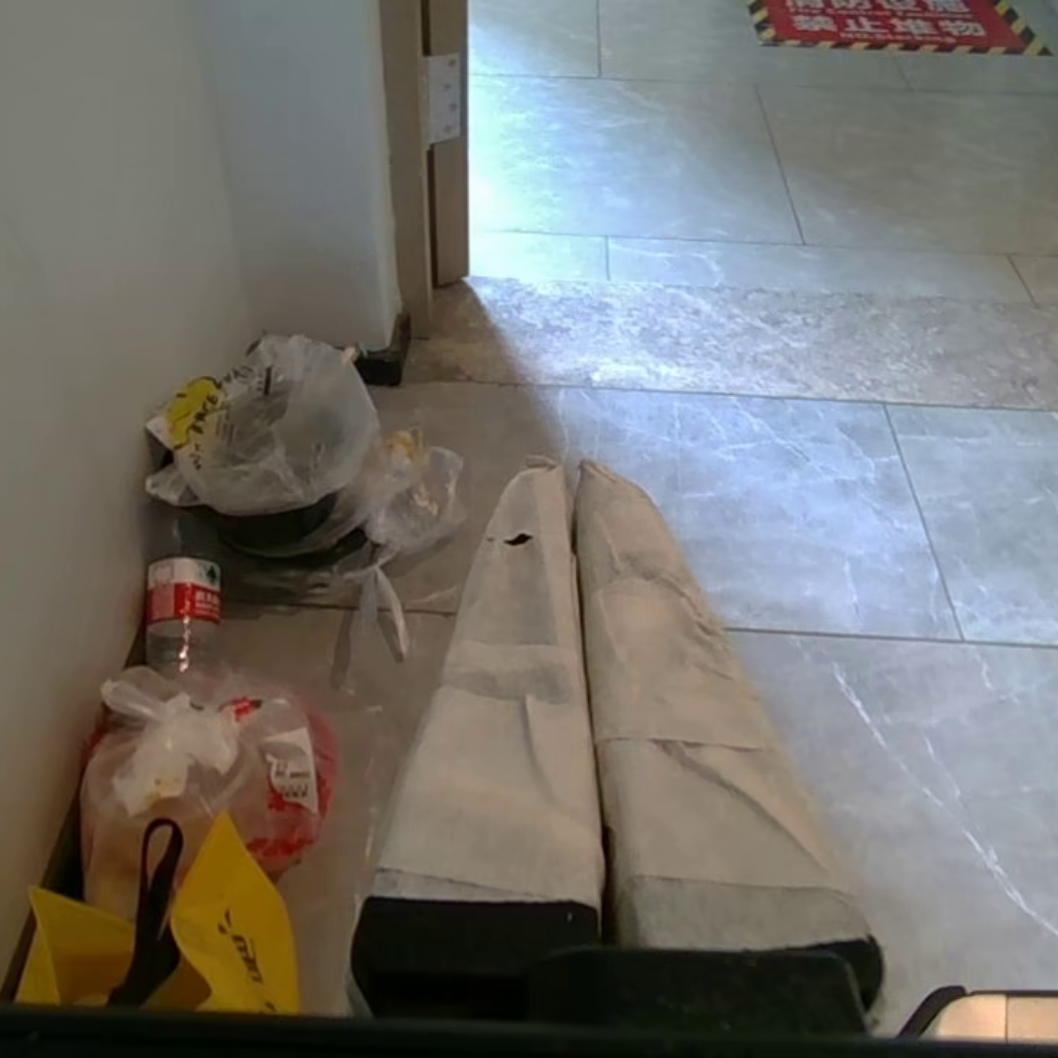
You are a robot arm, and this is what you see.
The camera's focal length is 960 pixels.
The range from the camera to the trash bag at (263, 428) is 858 mm.
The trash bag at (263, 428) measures 212 mm across.
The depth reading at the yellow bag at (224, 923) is 558 mm.
